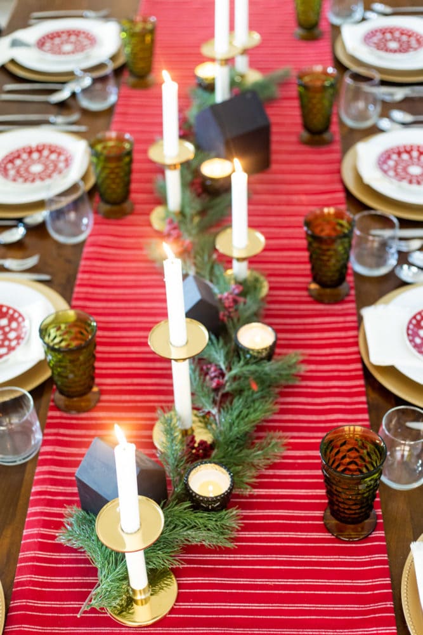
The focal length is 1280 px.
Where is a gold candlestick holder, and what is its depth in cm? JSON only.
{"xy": [180, 355], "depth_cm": 192.8}
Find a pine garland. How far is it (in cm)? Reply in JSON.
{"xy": [214, 397], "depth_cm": 218.0}
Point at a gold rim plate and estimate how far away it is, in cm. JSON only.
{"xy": [58, 75], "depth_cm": 309.1}
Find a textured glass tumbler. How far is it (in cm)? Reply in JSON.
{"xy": [351, 480], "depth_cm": 187.8}
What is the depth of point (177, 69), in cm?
322.3
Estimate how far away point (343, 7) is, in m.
3.355
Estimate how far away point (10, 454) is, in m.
2.108
